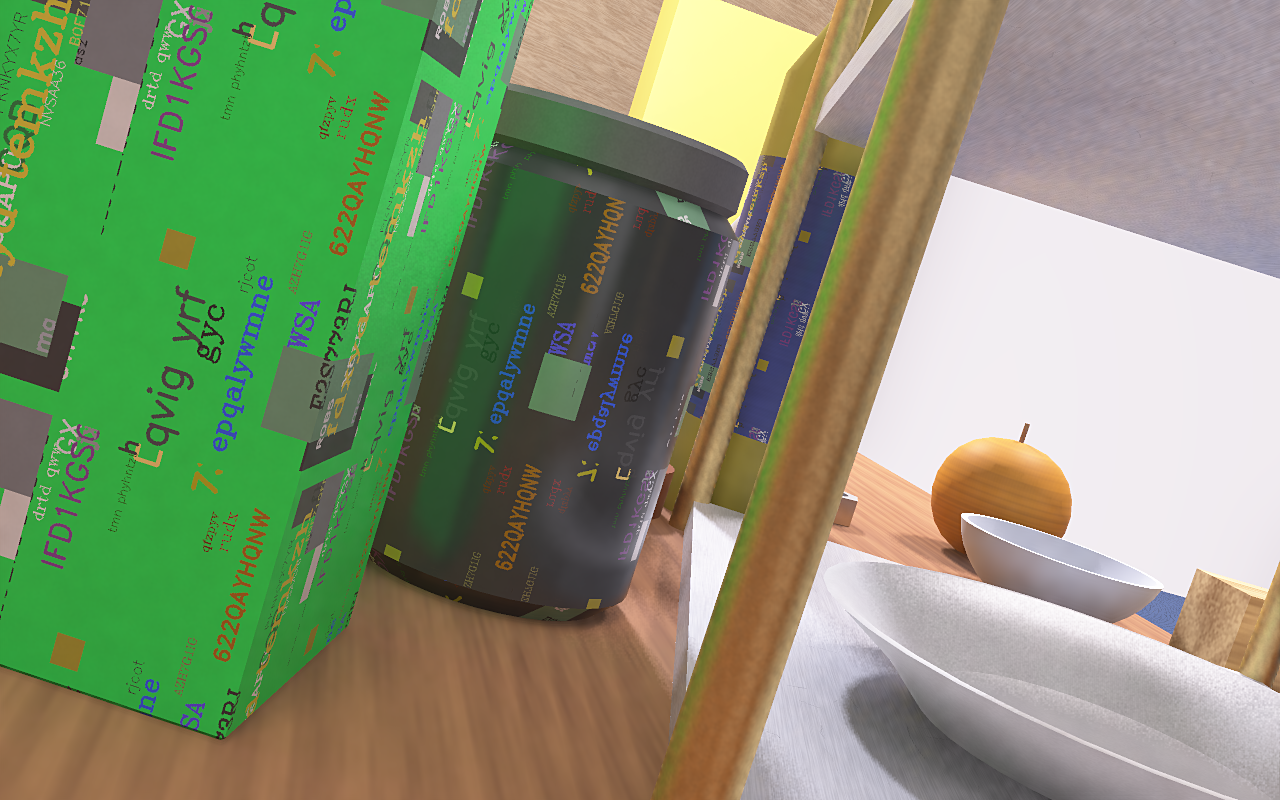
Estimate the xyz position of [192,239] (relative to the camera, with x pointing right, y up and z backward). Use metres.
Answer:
(-0.071, 0.026, -0.208)

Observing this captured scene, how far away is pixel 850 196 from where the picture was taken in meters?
0.189

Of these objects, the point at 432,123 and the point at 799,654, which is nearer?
the point at 432,123

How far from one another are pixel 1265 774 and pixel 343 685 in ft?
0.767

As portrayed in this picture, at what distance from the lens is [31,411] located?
0.696 feet

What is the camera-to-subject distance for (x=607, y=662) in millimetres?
319

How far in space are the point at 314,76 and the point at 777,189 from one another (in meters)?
0.309

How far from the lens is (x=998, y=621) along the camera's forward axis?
37.8cm

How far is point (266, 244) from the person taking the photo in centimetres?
20.7

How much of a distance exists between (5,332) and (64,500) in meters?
0.029

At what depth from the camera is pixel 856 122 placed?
1.425ft

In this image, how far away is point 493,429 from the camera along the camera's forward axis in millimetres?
318

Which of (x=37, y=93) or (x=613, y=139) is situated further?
(x=613, y=139)

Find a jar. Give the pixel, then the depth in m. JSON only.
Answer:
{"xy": [561, 361], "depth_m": 0.316}

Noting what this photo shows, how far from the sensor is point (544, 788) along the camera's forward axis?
0.237 metres

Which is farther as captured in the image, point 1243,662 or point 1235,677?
point 1243,662

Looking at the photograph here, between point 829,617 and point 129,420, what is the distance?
228 mm

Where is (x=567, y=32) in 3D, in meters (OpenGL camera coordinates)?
(-0.231, 1.170, -4.155)
